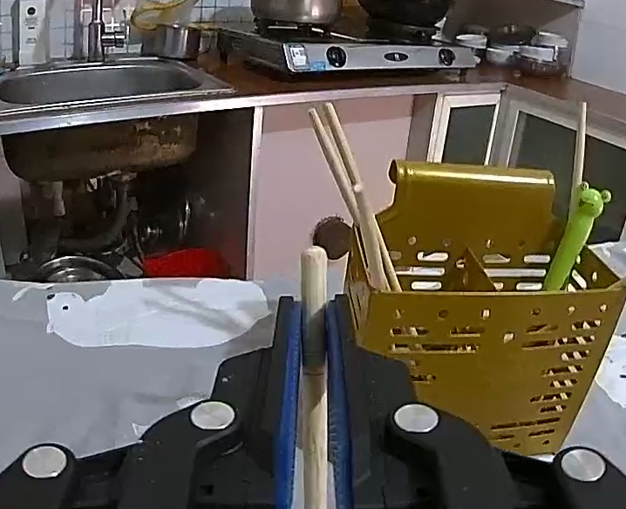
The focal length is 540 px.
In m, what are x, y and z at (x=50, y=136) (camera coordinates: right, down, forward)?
(-0.508, -0.215, 0.934)

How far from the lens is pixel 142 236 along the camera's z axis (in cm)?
147.9

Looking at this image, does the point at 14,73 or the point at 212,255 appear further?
the point at 212,255

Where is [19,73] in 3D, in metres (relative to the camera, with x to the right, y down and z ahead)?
(-0.708, -0.412, 1.102)

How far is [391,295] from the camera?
0.249 meters

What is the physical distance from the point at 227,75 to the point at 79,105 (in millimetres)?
449

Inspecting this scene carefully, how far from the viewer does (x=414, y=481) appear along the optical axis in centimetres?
7.2

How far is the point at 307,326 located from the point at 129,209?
4.523 ft

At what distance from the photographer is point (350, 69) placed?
4.161 feet

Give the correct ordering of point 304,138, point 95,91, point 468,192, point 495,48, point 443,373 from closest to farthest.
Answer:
1. point 443,373
2. point 468,192
3. point 95,91
4. point 304,138
5. point 495,48

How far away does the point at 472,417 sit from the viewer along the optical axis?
29.4 centimetres

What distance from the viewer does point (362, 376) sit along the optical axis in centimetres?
9.3

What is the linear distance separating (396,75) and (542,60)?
71.9 centimetres

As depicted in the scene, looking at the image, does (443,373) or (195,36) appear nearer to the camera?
(443,373)

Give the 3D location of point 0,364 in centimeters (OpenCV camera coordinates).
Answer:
(-22.0, 8.5, 33.2)

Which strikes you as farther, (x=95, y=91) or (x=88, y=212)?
(x=88, y=212)

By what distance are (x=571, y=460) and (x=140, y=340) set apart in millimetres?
357

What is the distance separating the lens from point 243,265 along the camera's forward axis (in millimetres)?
1312

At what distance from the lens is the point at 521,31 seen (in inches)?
76.95

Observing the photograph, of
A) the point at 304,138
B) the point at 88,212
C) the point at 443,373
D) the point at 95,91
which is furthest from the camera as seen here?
the point at 88,212

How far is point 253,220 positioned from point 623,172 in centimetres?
103.0

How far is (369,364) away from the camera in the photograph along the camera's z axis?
97 mm

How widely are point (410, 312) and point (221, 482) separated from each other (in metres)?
0.193
